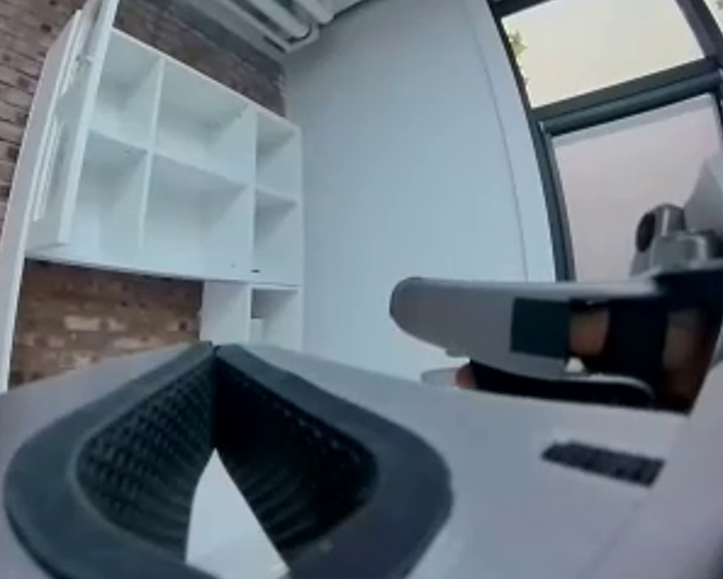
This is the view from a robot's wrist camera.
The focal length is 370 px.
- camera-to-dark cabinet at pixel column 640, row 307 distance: not in frame
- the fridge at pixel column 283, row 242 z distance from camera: not in frame
